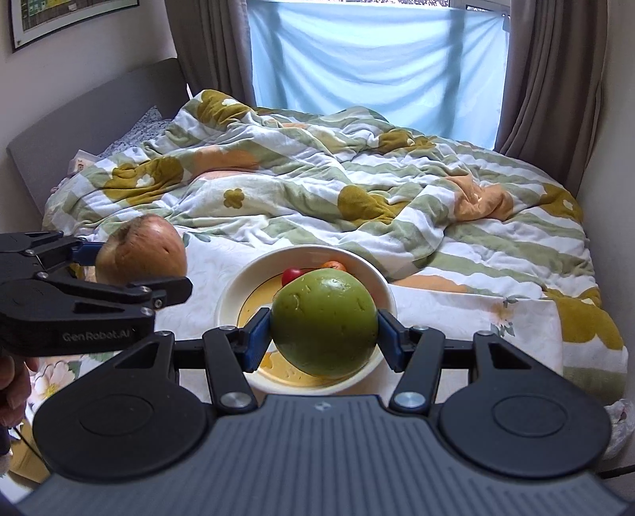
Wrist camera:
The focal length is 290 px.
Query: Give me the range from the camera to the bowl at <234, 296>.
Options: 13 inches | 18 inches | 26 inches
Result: 13 inches
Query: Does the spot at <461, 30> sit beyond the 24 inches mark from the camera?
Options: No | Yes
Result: Yes
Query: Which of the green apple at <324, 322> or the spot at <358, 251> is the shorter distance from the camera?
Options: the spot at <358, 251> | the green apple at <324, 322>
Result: the green apple at <324, 322>
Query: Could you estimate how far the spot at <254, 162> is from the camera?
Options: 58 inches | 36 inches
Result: 36 inches
